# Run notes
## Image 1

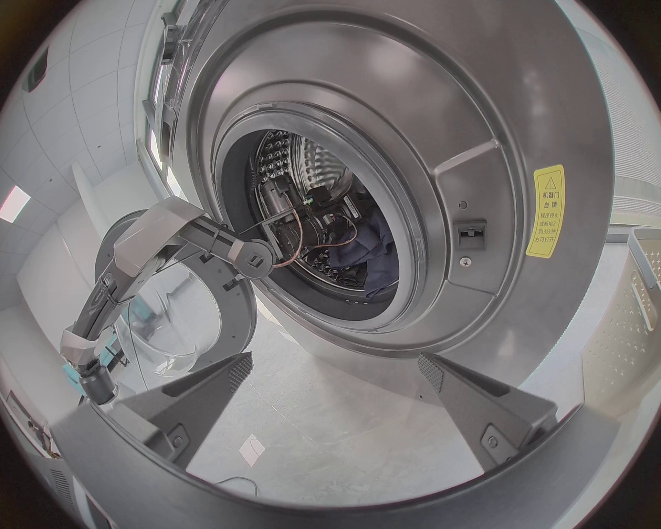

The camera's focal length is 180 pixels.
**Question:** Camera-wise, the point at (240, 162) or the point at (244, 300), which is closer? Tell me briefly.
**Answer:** The point at (240, 162), I think.

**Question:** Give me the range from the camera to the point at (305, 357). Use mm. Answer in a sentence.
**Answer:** I'd estimate 628 mm.

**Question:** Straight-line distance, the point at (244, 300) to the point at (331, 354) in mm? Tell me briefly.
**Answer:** Around 270 mm, point to point.

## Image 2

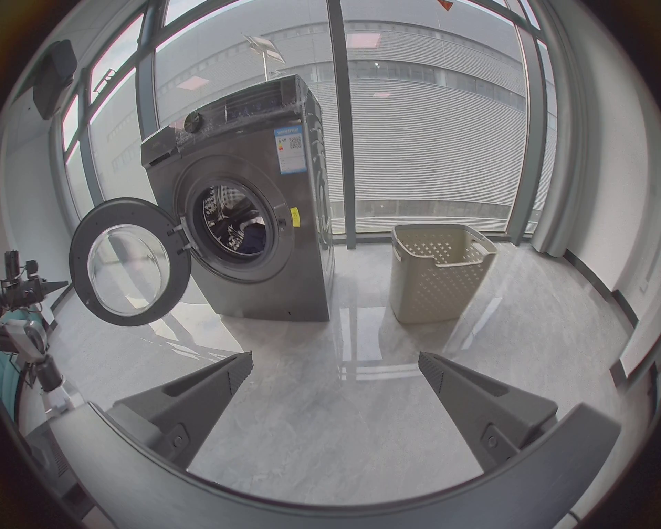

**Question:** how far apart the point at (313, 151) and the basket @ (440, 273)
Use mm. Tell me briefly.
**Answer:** Somewhere around 528 mm.

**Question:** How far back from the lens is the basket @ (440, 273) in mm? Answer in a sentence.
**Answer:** I'd say 529 mm.

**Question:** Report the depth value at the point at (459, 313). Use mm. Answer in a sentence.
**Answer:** It's roughly 655 mm from the lens.

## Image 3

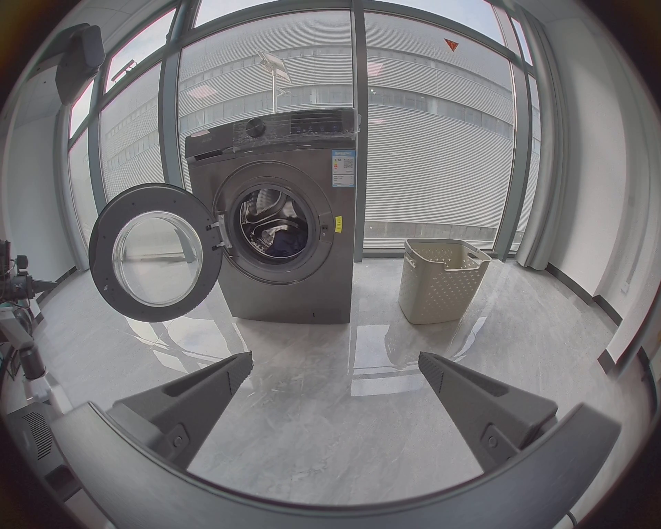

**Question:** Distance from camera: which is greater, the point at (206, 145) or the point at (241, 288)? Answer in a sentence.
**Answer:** The more distant is the point at (241, 288).

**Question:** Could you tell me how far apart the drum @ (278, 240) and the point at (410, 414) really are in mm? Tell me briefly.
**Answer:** ~812 mm

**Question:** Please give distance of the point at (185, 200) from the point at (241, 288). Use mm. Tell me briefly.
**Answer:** Approximately 414 mm.

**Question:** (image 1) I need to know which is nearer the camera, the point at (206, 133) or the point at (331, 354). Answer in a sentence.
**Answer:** That would be the point at (206, 133).

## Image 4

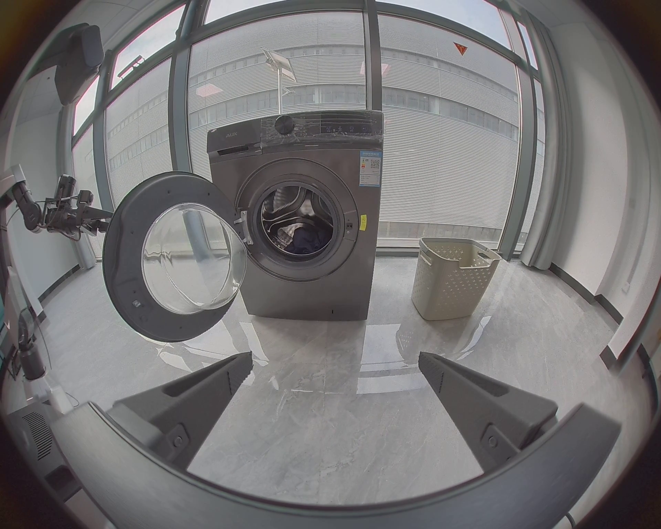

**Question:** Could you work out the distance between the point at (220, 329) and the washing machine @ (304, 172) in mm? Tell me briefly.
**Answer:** 796 mm

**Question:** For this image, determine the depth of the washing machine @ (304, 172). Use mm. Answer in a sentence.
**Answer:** I'd say 519 mm.

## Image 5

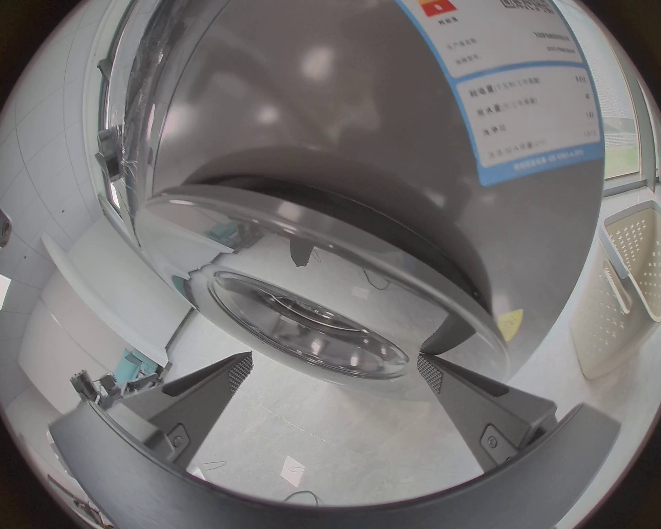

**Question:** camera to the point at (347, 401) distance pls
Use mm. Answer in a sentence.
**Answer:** The depth is 538 mm.

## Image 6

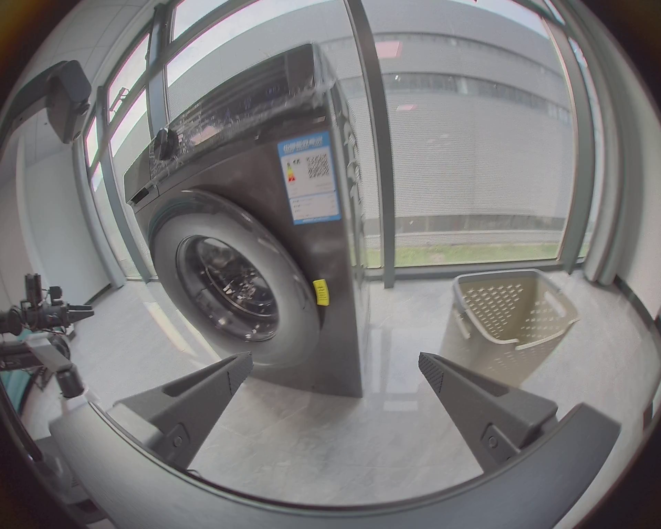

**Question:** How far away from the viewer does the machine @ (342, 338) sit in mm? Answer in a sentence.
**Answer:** It's roughly 348 mm from the lens.

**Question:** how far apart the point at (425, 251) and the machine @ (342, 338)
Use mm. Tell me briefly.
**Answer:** About 898 mm, straight-line.

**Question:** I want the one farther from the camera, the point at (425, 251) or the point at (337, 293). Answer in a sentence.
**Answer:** It would be the point at (425, 251).

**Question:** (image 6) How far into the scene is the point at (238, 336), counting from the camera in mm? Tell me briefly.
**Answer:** Roughly 455 mm from the viewpoint.

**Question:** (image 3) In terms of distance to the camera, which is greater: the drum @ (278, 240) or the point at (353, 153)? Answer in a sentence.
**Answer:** The more distant is the drum @ (278, 240).

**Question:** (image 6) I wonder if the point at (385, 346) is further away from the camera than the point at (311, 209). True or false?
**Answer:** True.

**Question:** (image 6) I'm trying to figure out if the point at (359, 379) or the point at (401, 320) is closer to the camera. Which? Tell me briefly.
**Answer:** Looks like the point at (359, 379).

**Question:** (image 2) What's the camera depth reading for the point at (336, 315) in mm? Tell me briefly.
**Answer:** Somewhere near 785 mm.

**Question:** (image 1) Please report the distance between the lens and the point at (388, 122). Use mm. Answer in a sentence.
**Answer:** It's roughly 84 mm from the lens.

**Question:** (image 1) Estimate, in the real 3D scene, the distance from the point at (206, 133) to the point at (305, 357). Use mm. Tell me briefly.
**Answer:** Just about 699 mm.

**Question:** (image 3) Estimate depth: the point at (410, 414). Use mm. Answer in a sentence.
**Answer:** It's 436 mm away.

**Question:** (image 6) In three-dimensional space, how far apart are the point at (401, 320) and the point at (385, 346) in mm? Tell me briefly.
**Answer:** Around 172 mm.

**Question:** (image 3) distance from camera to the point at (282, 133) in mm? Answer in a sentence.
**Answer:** It's about 432 mm away.

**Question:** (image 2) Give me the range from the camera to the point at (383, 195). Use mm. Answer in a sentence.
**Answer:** That's 1141 mm.

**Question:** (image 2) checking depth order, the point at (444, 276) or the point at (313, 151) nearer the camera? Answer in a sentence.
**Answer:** The point at (313, 151) is closer to the camera.

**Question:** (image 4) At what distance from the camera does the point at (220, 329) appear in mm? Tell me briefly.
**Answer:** 754 mm from the camera.

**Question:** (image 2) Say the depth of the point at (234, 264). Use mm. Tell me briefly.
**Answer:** Maybe 604 mm.

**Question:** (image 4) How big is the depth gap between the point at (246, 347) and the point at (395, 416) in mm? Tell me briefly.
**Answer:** 247 mm, approximately.

